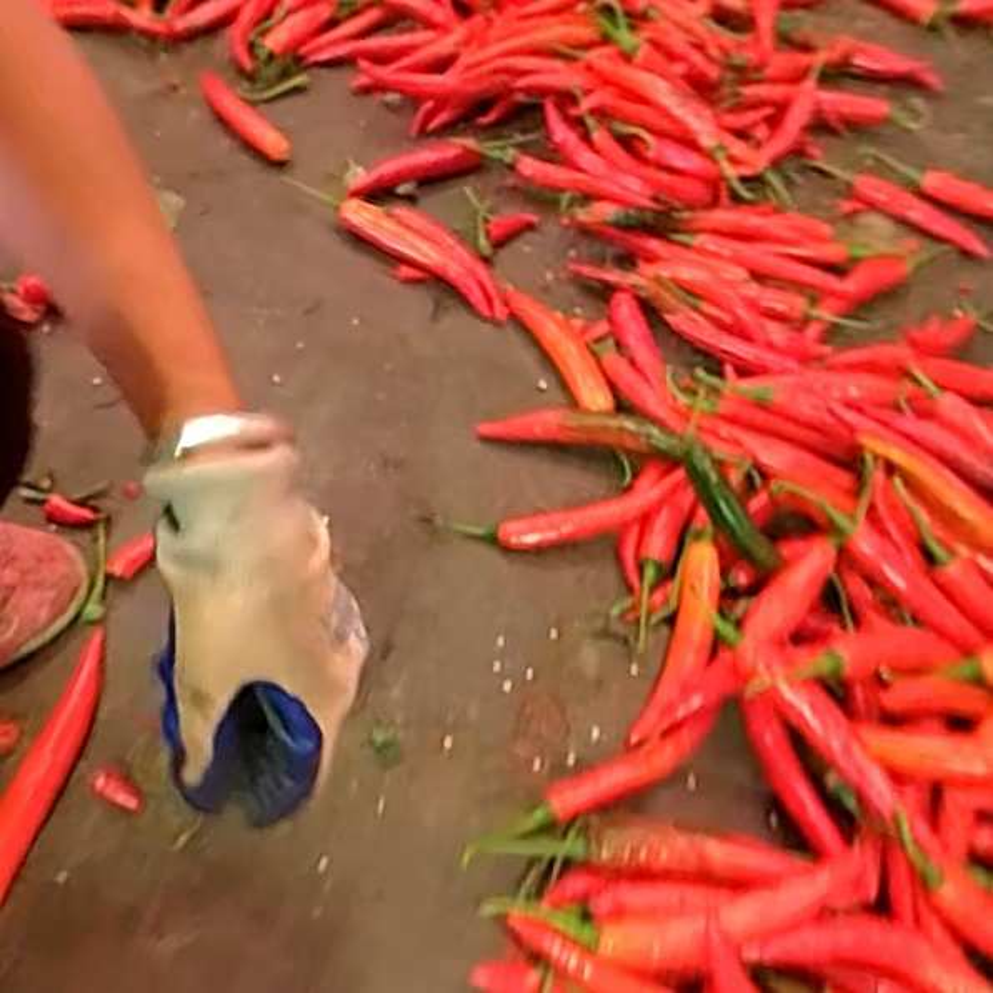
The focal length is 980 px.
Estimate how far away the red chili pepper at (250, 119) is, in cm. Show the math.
Endpoints: (200, 80), (289, 160)
Physical size ≈ 9.2 cm
Apparent size = sqrt((289 - 200)^2 + (160 - 80)^2) = 120 px
Depth = focal length * physical size / apparent size = 980 * 9.2 / 120 = 75.1 cm
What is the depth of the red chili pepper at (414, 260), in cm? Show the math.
Endpoints: (338, 201), (508, 317)
Physical size ≈ 14.6 cm
Apparent size = sqrt((508 - 338)^2 + (317 - 201)^2) = 206 px
Depth = focal length * physical size / apparent size = 980 * 14.6 / 206 = 69.5 cm
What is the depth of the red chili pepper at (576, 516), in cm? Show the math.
Endpoints: (437, 525), (682, 470)
Physical size ≈ 14.7 cm
Apparent size = sqrt((682 - 437)^2 + (525 - 470)^2) = 251 px
Depth = focal length * physical size / apparent size = 980 * 14.7 / 251 = 57.4 cm
